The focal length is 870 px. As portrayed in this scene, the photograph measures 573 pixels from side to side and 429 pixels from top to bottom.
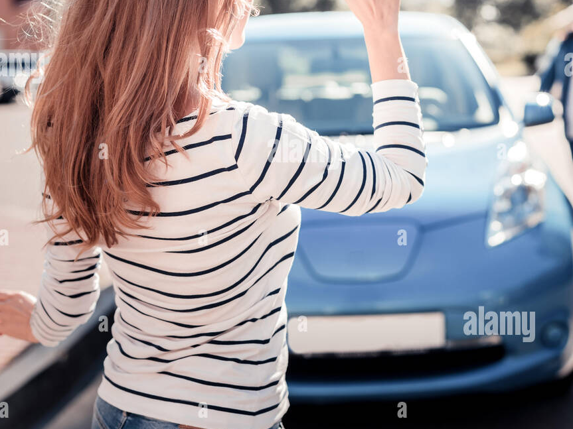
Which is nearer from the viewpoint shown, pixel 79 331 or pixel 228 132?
pixel 228 132

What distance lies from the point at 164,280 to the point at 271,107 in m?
2.87

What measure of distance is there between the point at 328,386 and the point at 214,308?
175 cm

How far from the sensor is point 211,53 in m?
1.35

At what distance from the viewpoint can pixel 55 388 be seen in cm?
385

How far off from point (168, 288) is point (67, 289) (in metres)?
0.25

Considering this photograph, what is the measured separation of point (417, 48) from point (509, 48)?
40.8m

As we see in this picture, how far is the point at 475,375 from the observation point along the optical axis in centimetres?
309

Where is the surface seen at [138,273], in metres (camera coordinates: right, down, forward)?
(-0.24, 0.10, 1.42)

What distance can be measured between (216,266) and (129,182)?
19 centimetres

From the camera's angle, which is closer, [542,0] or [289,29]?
[289,29]

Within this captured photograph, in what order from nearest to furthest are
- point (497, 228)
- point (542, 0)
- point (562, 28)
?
1. point (497, 228)
2. point (562, 28)
3. point (542, 0)

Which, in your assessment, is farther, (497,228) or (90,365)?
(90,365)

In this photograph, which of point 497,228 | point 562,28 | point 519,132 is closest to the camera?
point 497,228

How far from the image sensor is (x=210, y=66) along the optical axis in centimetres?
135

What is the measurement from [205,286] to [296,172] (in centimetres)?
24

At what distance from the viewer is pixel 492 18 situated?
152ft

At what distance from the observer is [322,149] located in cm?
133

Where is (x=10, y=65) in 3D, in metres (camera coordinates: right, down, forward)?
(-8.43, -4.55, 26.74)

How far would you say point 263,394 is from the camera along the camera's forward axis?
1.46m

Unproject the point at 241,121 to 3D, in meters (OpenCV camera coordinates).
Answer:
(-0.07, -0.14, 1.31)

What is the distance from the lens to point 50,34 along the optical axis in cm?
155

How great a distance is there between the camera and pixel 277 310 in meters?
1.49
